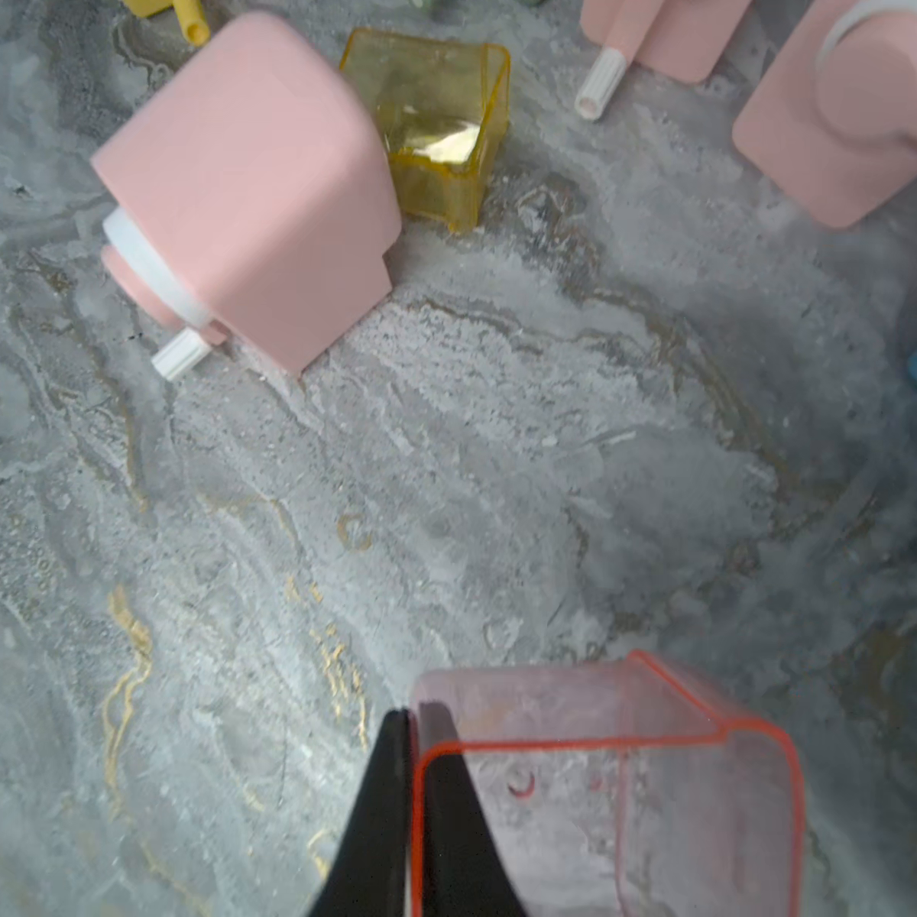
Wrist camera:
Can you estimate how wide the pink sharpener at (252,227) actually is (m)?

Maybe 0.074 metres.

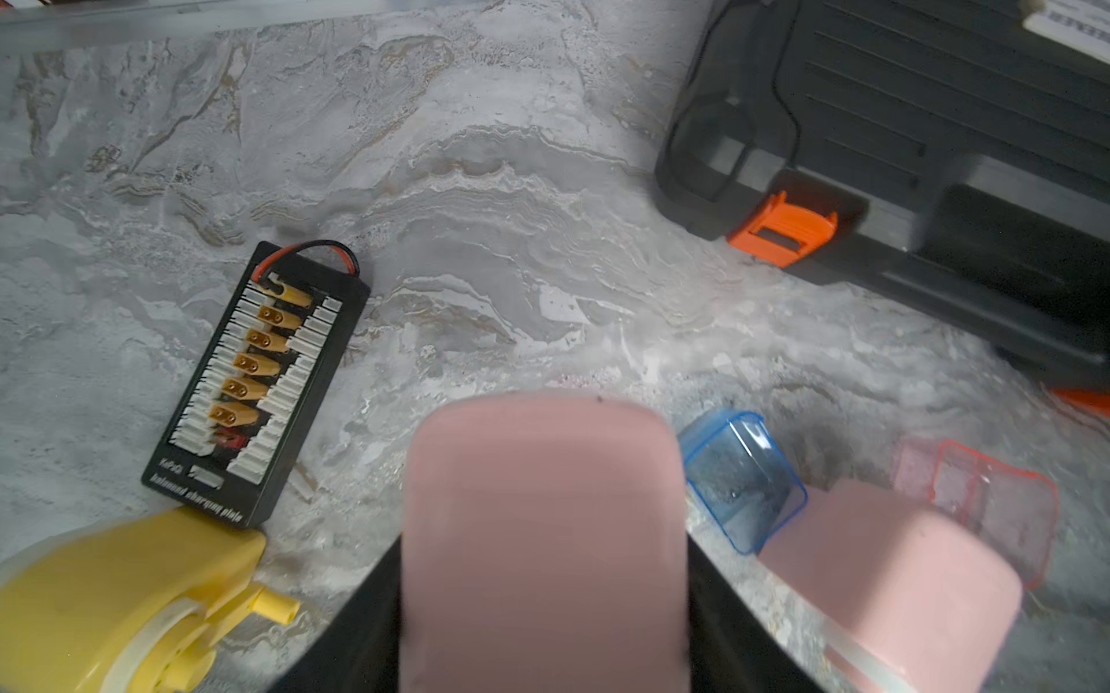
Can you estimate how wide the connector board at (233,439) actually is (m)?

Maybe 0.071 metres.

